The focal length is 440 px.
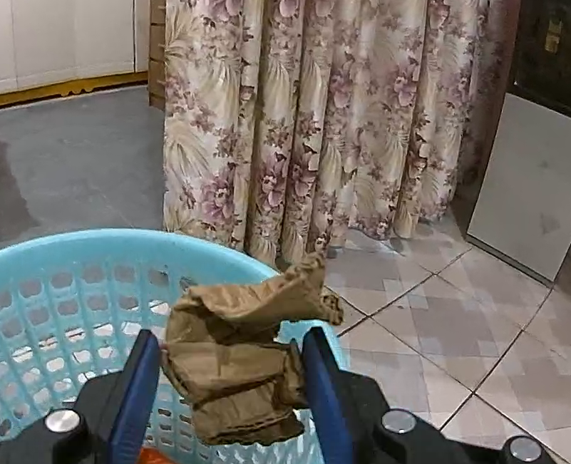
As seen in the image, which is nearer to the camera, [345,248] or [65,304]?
[65,304]

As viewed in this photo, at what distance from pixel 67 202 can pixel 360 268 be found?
94.7 cm

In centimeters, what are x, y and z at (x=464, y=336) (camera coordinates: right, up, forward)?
(44.0, -25.2, 98.7)

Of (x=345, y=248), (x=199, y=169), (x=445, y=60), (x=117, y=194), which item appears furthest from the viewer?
(x=117, y=194)

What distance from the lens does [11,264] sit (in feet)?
0.818

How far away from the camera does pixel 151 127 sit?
1990 mm

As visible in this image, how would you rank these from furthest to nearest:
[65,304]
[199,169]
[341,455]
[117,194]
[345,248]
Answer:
1. [117,194]
2. [345,248]
3. [199,169]
4. [65,304]
5. [341,455]

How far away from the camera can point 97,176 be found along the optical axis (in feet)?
4.913

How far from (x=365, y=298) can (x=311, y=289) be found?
993mm

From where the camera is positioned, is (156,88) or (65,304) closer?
(65,304)

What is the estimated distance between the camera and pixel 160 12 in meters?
1.994

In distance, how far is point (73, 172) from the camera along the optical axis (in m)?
1.511

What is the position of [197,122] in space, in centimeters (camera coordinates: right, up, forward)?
(-15.4, 19.5, 75.8)

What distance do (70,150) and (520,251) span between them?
175.7cm

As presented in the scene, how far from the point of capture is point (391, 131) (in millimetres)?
1046

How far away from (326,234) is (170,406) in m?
0.772

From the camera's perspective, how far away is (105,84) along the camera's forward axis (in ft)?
8.412

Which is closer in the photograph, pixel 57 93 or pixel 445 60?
pixel 445 60

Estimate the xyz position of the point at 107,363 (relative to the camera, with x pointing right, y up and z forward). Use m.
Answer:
(-0.139, -0.106, 0.319)

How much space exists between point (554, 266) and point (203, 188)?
1080 mm

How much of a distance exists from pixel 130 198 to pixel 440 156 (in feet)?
3.201

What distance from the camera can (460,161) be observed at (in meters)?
1.496

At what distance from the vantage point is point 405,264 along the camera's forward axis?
4.029 ft
